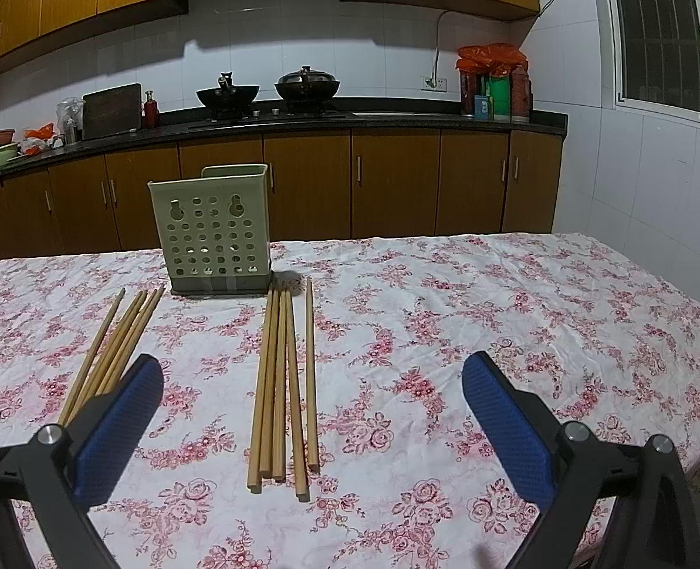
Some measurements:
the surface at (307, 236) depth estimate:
1.66 meters
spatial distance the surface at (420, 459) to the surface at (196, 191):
0.33 meters
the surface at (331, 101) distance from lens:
1.88 meters
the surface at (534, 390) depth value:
0.28 meters
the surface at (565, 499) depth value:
0.05 meters
